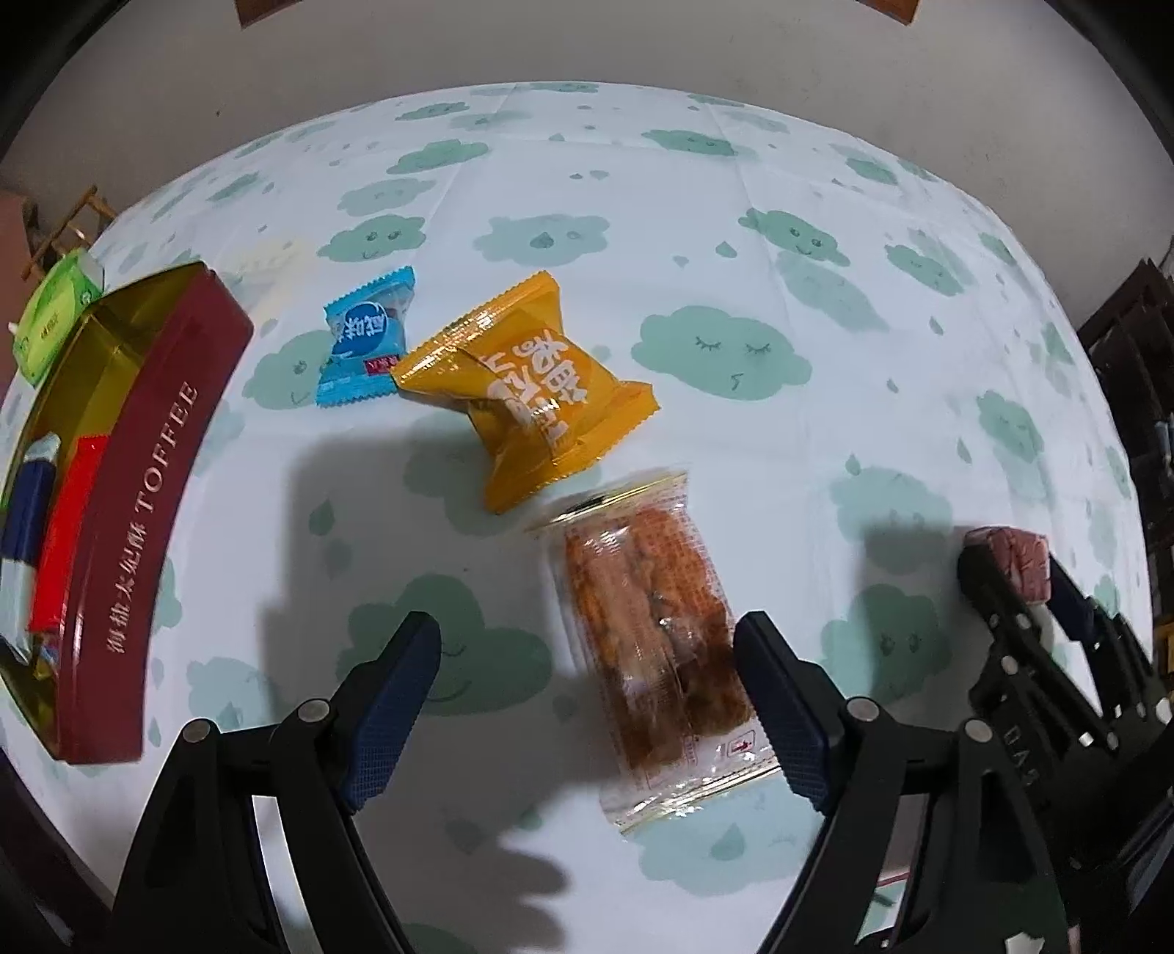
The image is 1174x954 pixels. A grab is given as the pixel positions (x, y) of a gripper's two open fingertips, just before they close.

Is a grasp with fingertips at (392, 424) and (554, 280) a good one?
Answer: Yes

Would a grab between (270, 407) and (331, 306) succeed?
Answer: No

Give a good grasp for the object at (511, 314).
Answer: [[410, 429], [462, 312]]

